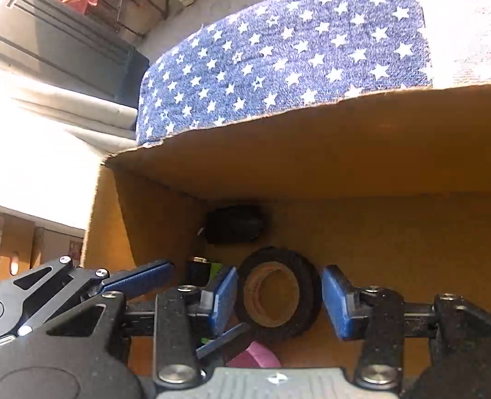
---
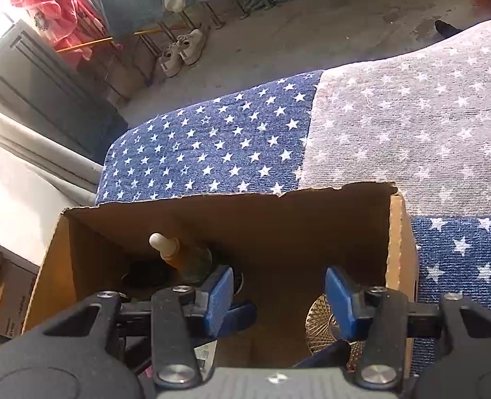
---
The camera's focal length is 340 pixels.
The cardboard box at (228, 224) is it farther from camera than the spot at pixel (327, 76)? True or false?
False

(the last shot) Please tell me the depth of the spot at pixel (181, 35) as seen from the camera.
186.9 cm

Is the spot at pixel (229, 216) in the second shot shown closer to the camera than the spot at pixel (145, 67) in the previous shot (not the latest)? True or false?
True

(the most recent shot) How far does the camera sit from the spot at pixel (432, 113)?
29.4 cm

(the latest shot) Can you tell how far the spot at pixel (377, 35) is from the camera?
113.3 cm

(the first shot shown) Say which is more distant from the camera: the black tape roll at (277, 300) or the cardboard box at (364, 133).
The black tape roll

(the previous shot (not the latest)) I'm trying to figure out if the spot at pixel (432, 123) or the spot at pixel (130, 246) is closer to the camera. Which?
The spot at pixel (432, 123)

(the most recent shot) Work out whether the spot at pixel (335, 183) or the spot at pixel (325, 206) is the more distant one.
The spot at pixel (335, 183)

